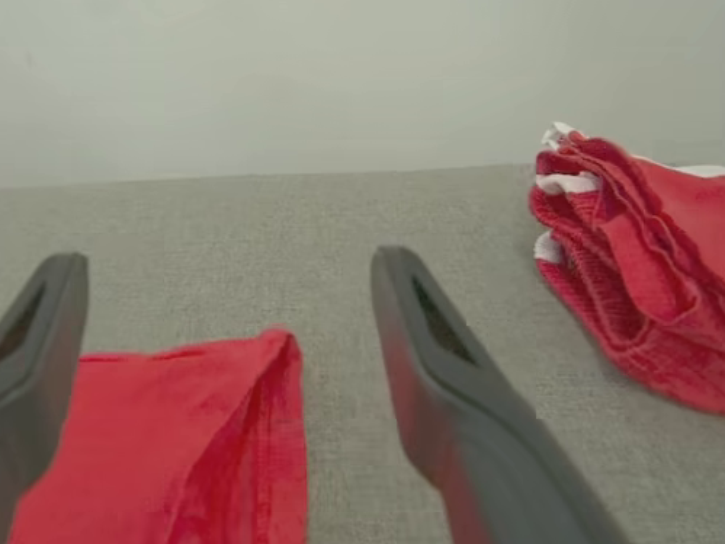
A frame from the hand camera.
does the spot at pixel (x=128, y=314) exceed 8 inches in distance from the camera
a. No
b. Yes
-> b
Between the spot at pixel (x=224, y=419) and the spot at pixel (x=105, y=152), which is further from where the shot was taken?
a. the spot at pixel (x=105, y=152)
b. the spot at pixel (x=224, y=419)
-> a
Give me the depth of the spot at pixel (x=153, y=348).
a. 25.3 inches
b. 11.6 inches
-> b
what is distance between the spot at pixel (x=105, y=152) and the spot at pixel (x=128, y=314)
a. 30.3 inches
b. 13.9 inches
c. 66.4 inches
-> b
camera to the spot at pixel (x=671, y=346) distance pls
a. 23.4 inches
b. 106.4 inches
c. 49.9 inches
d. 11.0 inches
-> d
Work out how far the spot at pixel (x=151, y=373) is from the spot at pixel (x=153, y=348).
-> 0.7 inches
